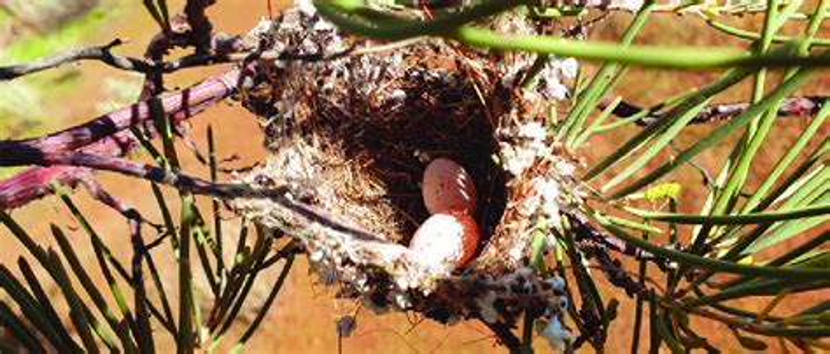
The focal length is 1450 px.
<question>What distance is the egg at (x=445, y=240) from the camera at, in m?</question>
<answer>I'd say 0.355 m.</answer>
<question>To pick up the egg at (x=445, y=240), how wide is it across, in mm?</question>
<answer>14 mm or so.</answer>
